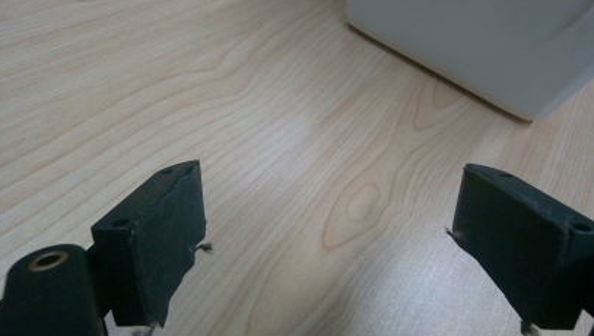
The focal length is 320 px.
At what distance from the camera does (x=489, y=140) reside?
19.2 cm

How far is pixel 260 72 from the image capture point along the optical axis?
0.199 metres

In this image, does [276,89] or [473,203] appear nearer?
[473,203]

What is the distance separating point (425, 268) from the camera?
0.454 feet

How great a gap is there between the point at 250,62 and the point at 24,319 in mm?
180

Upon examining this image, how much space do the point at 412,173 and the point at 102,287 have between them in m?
0.147

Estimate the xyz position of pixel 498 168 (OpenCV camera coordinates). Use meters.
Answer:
(0.116, 0.000, 0.180)

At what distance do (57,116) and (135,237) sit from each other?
0.135 metres

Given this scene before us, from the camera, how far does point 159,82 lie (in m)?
0.182

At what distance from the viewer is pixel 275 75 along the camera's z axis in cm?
20.0

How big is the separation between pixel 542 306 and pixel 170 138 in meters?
0.156

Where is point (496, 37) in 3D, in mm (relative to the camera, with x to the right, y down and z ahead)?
(114, -74, 178)

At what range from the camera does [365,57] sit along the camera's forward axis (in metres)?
0.224

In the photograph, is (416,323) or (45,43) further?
(45,43)

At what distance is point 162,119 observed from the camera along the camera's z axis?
0.167 metres

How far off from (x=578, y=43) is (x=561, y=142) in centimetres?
6.9

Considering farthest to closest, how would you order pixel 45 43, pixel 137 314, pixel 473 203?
pixel 45 43 > pixel 473 203 > pixel 137 314

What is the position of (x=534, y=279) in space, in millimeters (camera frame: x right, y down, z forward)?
(53, 25, 69)

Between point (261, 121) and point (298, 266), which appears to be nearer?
point (298, 266)

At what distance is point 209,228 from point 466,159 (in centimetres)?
14.5

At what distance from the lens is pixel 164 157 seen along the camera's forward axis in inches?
6.03

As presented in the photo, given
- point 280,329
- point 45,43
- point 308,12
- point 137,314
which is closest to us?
point 137,314

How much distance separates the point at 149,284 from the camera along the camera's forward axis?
2.71 inches
